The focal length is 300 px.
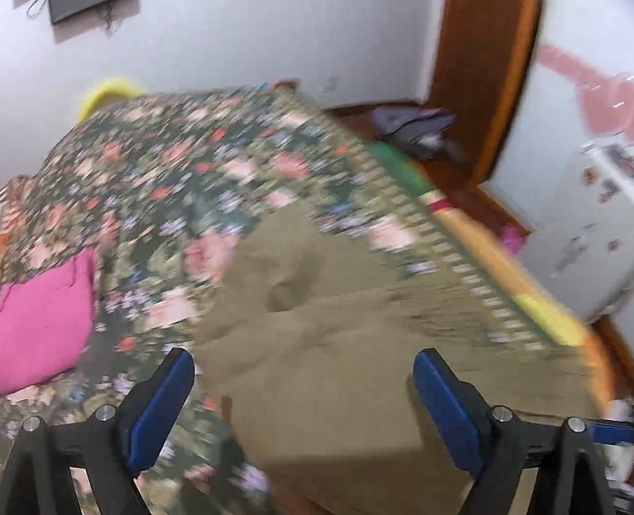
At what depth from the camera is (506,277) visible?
324 mm

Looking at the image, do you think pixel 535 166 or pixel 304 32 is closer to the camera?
pixel 535 166

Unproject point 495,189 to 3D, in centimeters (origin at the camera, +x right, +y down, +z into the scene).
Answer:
(86.1, -33.3, 121.3)

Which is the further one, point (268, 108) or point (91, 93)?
point (91, 93)

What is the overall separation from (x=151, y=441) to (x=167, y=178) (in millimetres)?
350

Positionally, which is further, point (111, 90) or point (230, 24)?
point (230, 24)

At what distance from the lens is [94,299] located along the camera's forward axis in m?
0.254

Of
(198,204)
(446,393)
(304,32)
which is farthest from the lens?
(304,32)

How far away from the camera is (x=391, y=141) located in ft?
4.620

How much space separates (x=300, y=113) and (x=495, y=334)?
47.1 cm

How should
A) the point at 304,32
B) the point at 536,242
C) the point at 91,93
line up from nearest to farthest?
the point at 536,242, the point at 91,93, the point at 304,32

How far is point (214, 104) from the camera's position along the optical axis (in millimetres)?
526

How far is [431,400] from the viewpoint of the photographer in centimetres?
9.2

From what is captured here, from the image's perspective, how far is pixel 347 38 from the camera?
1438mm

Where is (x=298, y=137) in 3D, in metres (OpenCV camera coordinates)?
(-0.027, -0.184, 0.428)

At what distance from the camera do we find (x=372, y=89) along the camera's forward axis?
183.3 centimetres

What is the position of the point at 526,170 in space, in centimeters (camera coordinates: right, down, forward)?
(91.7, -38.9, 101.6)

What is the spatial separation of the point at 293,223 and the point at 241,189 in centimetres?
9.4

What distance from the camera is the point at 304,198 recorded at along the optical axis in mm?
368

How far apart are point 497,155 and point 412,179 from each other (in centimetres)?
102.1

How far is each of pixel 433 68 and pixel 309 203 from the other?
7.083 feet

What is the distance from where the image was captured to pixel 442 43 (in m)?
1.579

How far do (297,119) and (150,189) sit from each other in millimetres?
278
